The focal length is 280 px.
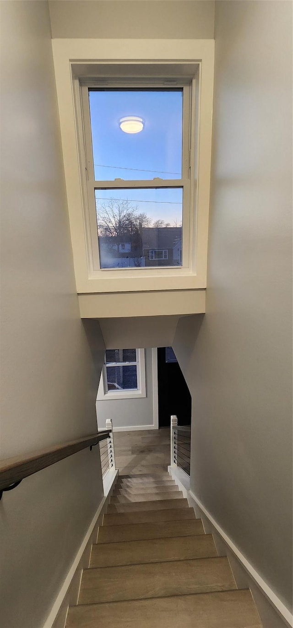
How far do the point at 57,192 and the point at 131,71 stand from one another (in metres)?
0.88

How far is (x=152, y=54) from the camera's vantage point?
1.56 metres

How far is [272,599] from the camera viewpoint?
111cm

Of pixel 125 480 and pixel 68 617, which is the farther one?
pixel 125 480

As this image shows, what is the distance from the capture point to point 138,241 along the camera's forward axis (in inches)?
84.7

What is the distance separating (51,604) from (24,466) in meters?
0.83

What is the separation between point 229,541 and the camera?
5.25 feet

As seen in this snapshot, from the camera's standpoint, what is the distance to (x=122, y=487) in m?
3.72

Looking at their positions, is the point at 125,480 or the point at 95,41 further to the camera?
the point at 125,480

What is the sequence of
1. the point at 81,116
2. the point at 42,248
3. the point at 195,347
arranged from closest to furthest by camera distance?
1. the point at 42,248
2. the point at 81,116
3. the point at 195,347

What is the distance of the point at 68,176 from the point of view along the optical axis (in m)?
1.72

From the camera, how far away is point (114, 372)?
18.1 feet

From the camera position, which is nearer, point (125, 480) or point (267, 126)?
point (267, 126)

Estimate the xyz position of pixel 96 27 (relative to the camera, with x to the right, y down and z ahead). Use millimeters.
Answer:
(-268, -1544, 1514)

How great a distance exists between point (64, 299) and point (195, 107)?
1.46 metres

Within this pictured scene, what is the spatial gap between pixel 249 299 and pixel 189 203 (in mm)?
1128

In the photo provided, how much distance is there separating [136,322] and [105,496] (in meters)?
1.73

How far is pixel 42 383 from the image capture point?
1168 millimetres

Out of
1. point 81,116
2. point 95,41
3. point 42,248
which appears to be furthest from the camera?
point 81,116

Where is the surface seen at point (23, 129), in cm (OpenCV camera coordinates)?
(-47, -70, 107)

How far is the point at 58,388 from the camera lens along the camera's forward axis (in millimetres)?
1400

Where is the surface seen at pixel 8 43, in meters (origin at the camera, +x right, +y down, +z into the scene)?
(-0.48, -0.94, 0.97)

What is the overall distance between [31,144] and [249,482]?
5.80ft
